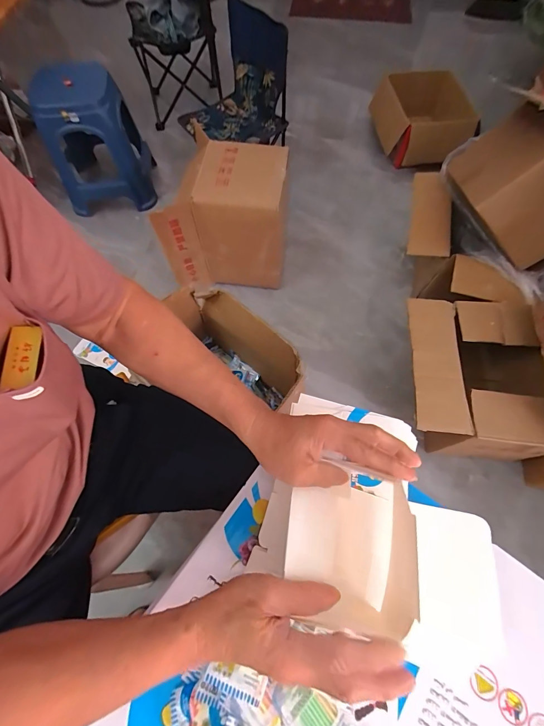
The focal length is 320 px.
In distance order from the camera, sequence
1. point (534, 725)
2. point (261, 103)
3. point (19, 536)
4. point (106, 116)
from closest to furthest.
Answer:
1. point (19, 536)
2. point (534, 725)
3. point (106, 116)
4. point (261, 103)

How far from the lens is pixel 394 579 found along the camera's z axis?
274 mm

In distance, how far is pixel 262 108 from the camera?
120.7 cm

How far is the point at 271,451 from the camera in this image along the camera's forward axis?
0.324m

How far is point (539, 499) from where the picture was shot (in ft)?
2.959

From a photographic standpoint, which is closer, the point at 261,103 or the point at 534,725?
the point at 534,725

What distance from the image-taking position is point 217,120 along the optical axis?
1265mm

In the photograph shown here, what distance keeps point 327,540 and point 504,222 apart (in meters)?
0.955

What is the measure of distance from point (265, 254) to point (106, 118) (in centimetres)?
73.5

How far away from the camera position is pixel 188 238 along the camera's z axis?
1006mm

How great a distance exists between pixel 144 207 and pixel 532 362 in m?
1.507

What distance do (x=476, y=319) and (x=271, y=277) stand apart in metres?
0.637

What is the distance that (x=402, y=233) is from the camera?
1.267 metres

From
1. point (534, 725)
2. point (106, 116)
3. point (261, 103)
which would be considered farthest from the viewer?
point (261, 103)

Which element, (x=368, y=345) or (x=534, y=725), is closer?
(x=534, y=725)

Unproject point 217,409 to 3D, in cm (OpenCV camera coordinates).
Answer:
(-5.8, 5.0, 34.6)

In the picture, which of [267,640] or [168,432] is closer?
[267,640]

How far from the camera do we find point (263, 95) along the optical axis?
1.175m

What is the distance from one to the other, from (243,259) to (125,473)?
2.516 feet

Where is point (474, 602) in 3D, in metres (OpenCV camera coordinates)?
(0.238, 0.281, 0.379)

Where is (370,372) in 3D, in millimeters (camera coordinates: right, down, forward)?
(346, 32, 1132)

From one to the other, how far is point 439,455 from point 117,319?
974mm

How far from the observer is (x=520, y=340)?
0.837 meters
